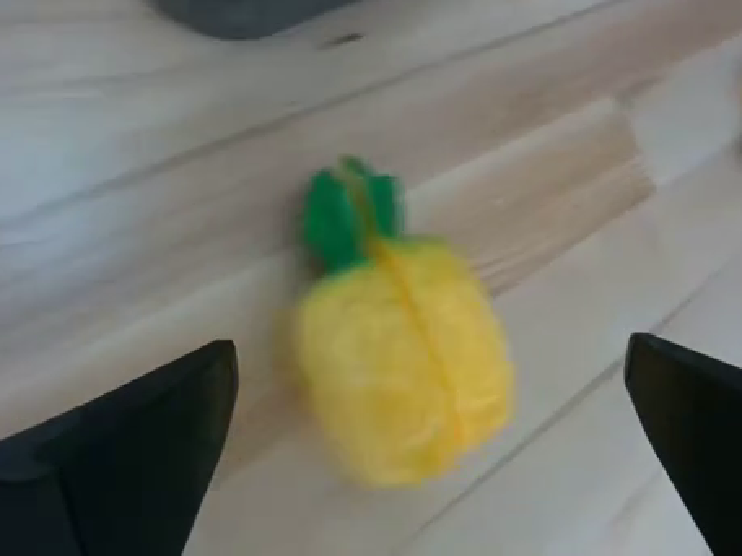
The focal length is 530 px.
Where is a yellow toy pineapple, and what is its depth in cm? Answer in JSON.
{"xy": [405, 368], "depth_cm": 10.9}
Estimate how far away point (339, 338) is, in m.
0.106
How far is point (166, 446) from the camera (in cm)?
7.9
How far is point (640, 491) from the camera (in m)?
0.187
